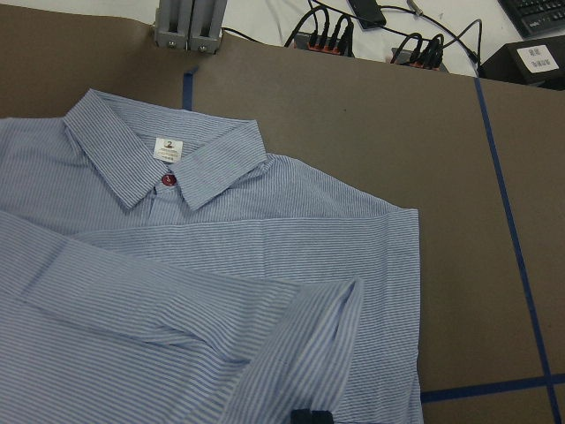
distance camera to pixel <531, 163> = 22.0 inches.
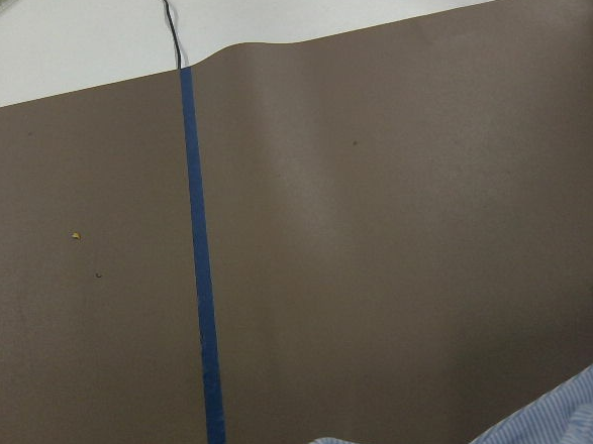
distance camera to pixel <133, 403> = 10.6 inches.
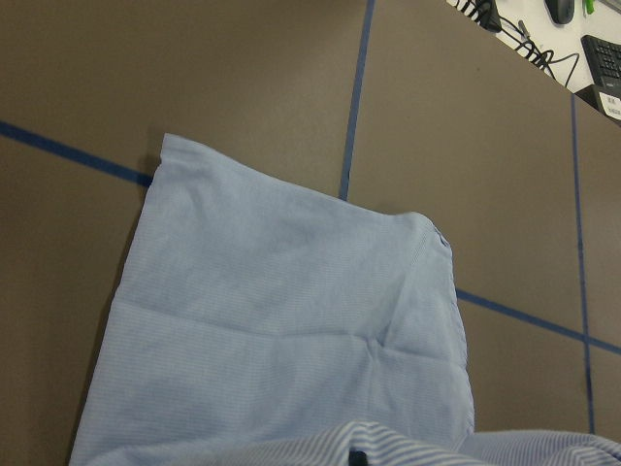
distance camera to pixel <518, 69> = 26.3 inches.
